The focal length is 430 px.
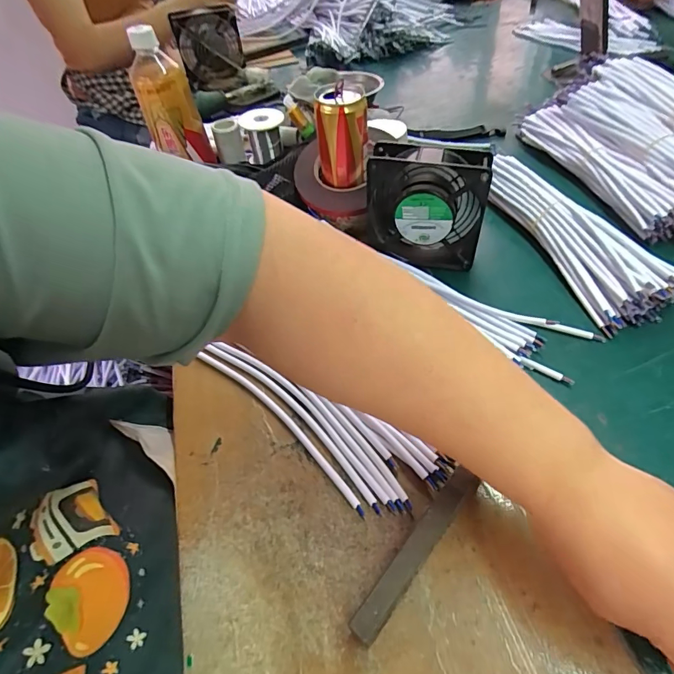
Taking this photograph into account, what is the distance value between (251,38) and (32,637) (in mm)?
1186

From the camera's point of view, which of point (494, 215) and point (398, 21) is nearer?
point (494, 215)

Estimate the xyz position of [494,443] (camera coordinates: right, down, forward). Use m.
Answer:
(0.084, 0.057, 0.218)

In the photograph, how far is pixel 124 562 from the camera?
25.6cm

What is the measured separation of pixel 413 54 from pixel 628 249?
31.56 inches

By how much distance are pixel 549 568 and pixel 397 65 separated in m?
1.037

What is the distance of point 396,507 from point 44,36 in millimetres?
1339

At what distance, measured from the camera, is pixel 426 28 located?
37.93 inches

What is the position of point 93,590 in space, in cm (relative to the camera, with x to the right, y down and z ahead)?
(-12.7, 13.4, 23.3)

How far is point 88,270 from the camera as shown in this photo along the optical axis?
195mm

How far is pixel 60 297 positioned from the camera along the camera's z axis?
0.199 m

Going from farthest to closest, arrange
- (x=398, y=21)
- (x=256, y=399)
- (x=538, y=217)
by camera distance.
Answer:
(x=398, y=21) → (x=538, y=217) → (x=256, y=399)

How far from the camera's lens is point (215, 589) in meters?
0.293

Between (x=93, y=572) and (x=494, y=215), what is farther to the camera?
(x=494, y=215)

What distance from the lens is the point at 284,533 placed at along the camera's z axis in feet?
1.020

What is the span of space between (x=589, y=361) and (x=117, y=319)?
1.251 feet

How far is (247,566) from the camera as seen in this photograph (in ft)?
0.988

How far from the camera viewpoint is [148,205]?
0.659 feet

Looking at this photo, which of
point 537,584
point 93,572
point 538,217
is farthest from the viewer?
point 538,217

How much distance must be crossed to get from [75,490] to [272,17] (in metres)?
1.300

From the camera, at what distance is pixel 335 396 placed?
0.253m

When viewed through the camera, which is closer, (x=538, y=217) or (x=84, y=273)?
(x=84, y=273)

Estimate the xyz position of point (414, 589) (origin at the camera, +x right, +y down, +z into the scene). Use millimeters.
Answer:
(52, 168, 276)
